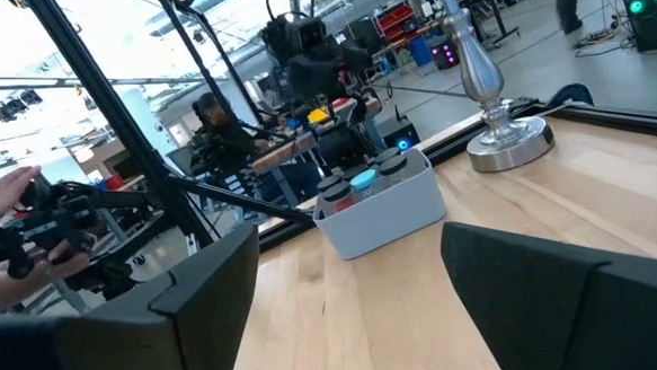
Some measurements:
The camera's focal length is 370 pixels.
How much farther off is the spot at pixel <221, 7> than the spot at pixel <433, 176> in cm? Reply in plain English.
That's about 400.7 cm.
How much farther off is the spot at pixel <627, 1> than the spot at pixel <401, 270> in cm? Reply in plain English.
That's about 249.1 cm.
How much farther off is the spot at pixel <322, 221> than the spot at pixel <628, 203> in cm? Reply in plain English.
That's about 15.1 cm.
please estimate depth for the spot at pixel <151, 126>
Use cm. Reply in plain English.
Around 434.5 cm.
